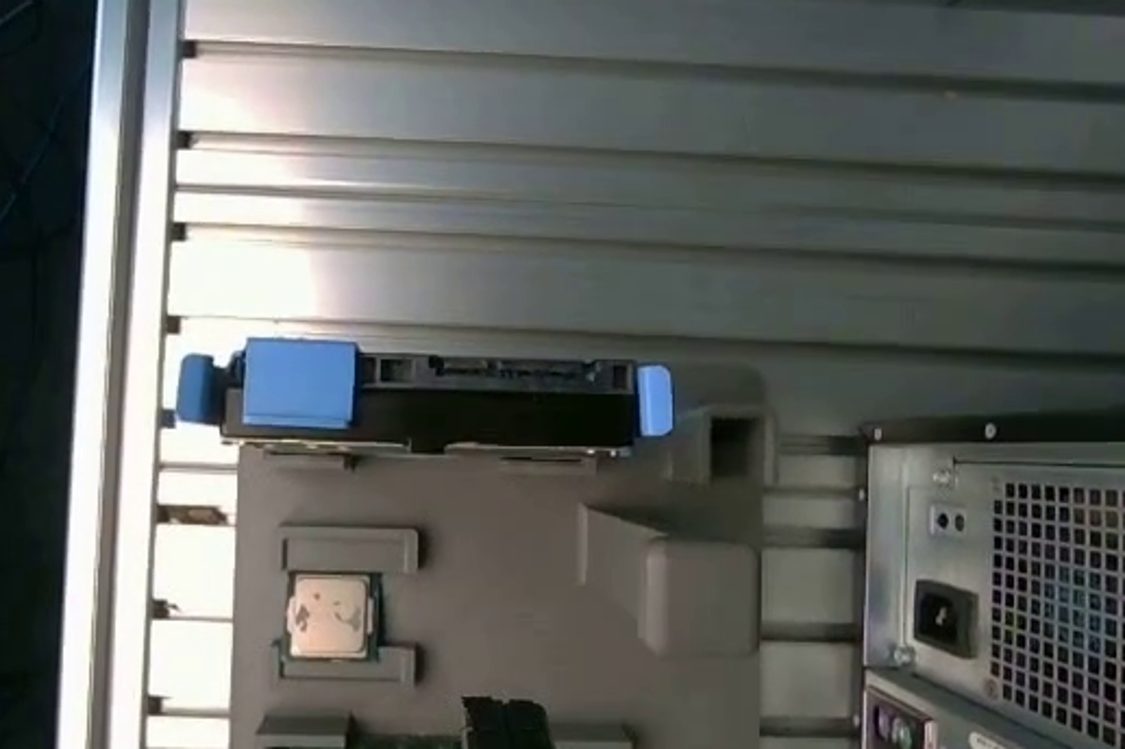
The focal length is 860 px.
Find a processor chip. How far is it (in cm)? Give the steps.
Location: (331, 606)
Endpoints: (288, 617), (371, 617)
Size in pixels = 371 - 288 = 83 px
Actual size ~ 3.3 cm
Distance from the camera = focal length * actual size / size in pixels = 860 * 3.3 / 83 = 34.2 cm
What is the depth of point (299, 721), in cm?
34.3
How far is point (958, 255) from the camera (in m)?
0.371
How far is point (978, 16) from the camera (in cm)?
37.5
